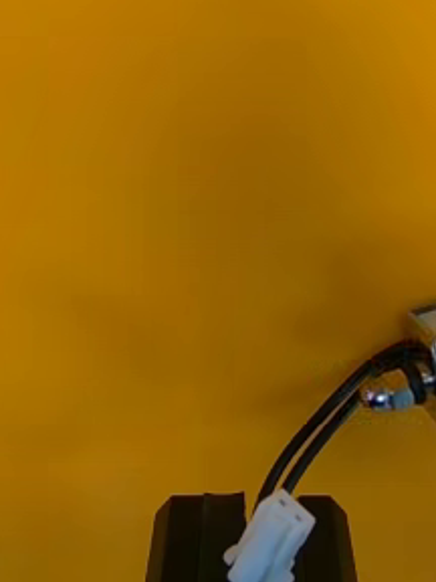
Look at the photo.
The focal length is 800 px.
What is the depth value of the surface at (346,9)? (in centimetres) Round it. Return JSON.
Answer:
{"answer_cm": 10}
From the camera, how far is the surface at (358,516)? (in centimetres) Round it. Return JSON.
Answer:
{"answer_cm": 14}
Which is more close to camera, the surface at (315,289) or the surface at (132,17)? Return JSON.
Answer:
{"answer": "surface at (132,17)"}
